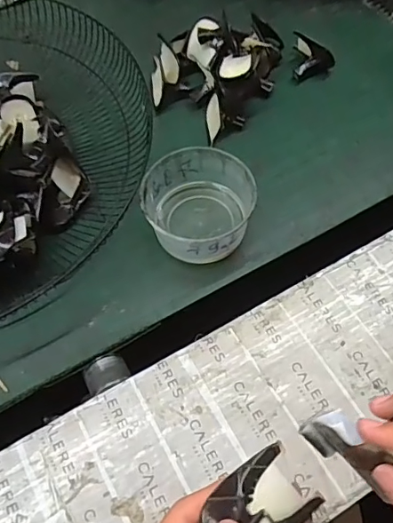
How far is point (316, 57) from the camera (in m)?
0.639
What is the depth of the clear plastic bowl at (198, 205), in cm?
53.0
